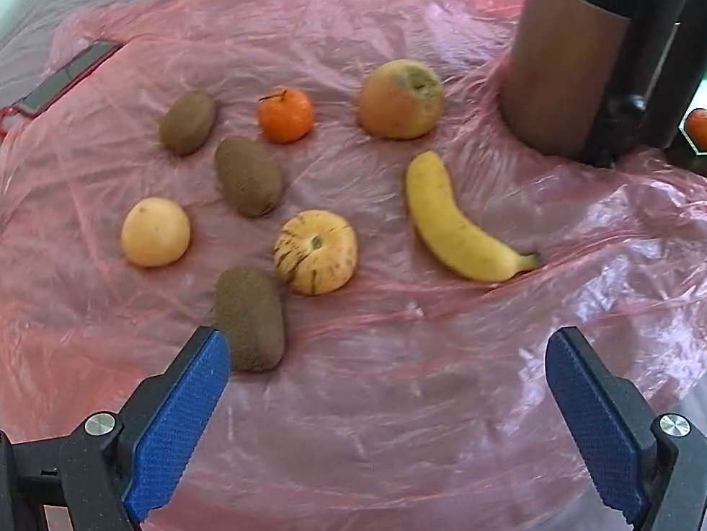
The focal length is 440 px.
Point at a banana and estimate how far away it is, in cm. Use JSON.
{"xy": [456, 221], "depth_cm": 29.0}
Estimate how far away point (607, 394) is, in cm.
7.9
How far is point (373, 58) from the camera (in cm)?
42.0
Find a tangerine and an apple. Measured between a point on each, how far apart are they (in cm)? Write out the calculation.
Tangerine: at (285, 114), depth ~ 35.2 cm
Apple: at (401, 100), depth ~ 34.7 cm
Gap in the image plane ~ 9.6 cm
Depth gap = 35.2 - 34.7 = 0.5 cm
Total distance = sqrt(gap in the image plane**2 + depth gap**2) = sqrt(9.6**2 + 0.5**2) = 9.6 cm
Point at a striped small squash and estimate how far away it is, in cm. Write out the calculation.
Location: (316, 250)
Opposite edges: (315, 209), (315, 295)
Apparent span = 295 - 209 = 86 px
Real span ~ 5.5 cm
Depth = focal length * real span / apparent span = 440 * 5.5 / 86 = 28.1 cm
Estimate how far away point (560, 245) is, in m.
0.29
